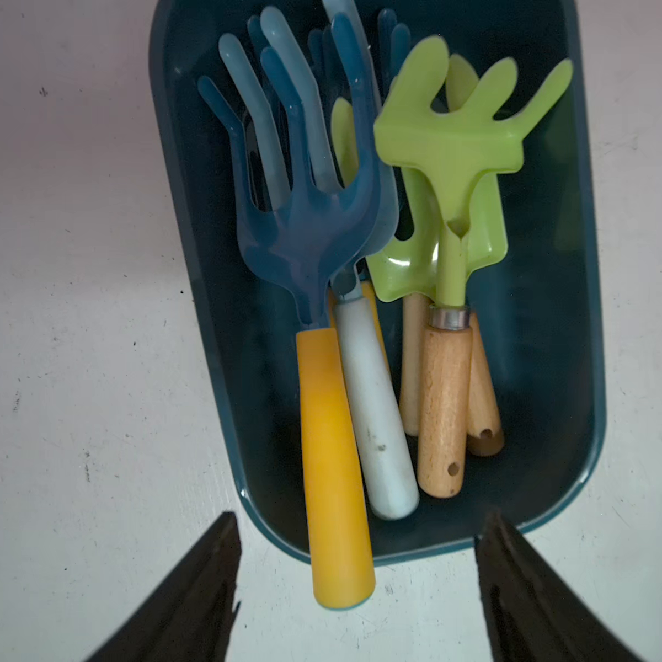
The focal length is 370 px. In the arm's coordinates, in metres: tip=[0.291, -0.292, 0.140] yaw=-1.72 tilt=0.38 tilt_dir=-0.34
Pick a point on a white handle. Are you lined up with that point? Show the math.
White handle: pixel (377, 412)
Where the gripper would land: (347, 445)
Error right in the picture ≈ 0.014 m
Error up in the picture ≈ 0.006 m
Picture right, in the arm's axes = (cos(yaw), sin(yaw)) = (cos(-1.72), sin(-1.72)) = (-0.149, -0.989)
Picture up, in the arm's axes = (-sin(yaw), cos(yaw)) = (0.989, -0.149)
Move = error right * picture right + error up * picture up = 0.014 * (-0.149, -0.989) + 0.006 * (0.989, -0.149) = (0.004, -0.015) m
Goal = tip + move = (0.291, -0.292) + (0.004, -0.015) = (0.295, -0.307) m
Length of the move = sqrt(0.004^2 + (-0.015)^2) = 0.016 m
Lined up (within 0.02 m)? 0.016 < 0.02, so yes
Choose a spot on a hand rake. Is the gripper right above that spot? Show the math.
Hand rake: pixel (302, 241)
Where the gripper would land: (347, 445)
Error right in the picture ≈ -0.018 m
Error up in the picture ≈ 0.078 m
Picture right, in the arm's axes = (cos(yaw), sin(yaw)) = (cos(-1.72), sin(-1.72)) = (-0.149, -0.989)
Picture up, in the arm's axes = (-sin(yaw), cos(yaw)) = (0.989, -0.149)
Move = error right * picture right + error up * picture up = -0.018 * (-0.149, -0.989) + 0.078 * (0.989, -0.149) = (0.080, 0.006) m
Goal = tip + move = (0.291, -0.292) + (0.080, 0.006) = (0.371, -0.286) m
Length of the move = sqrt(0.080^2 + 0.006^2) = 0.080 m
Lined up (within 0.02 m)? 0.080 >= 0.02, so no
